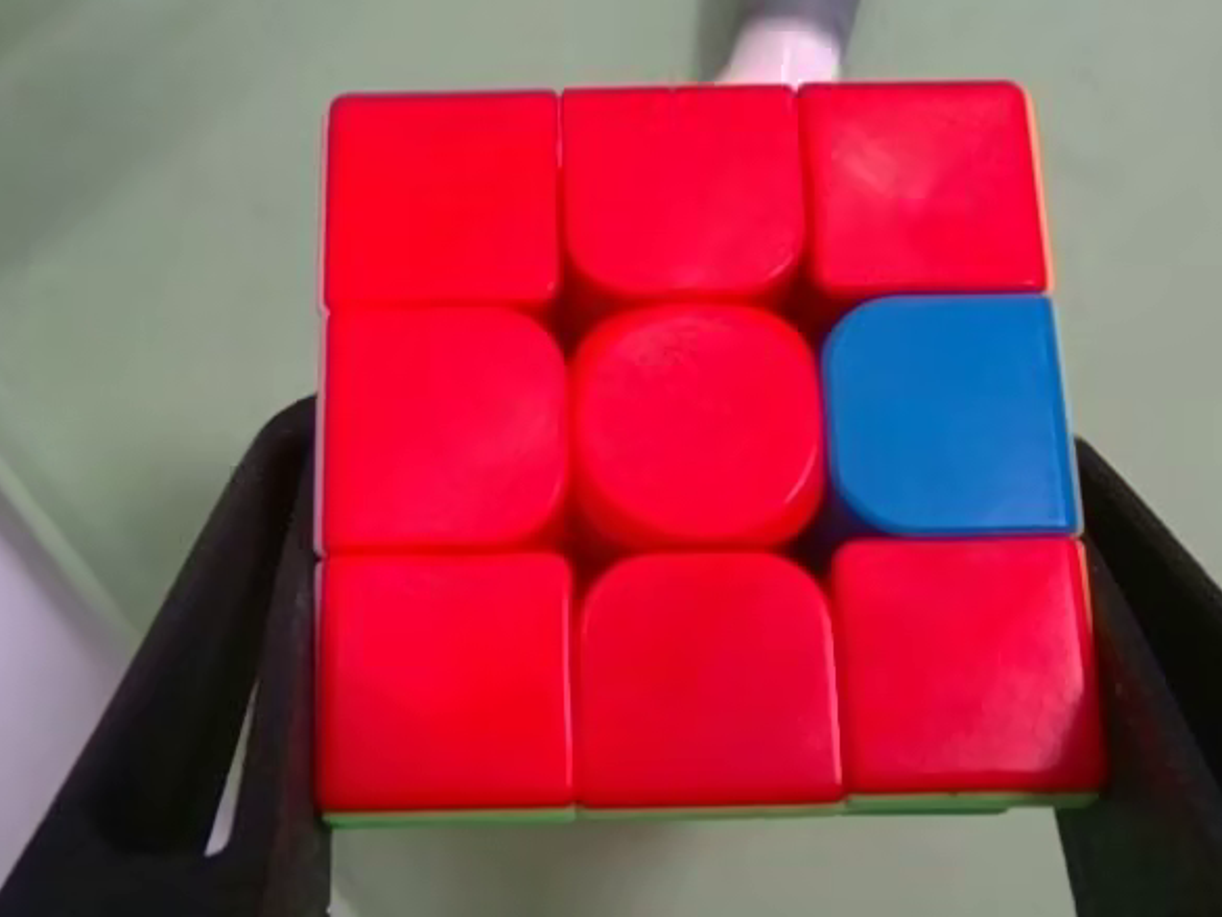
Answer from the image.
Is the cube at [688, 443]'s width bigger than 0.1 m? No.
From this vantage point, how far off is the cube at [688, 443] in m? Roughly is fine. I'd say 0.11 m.
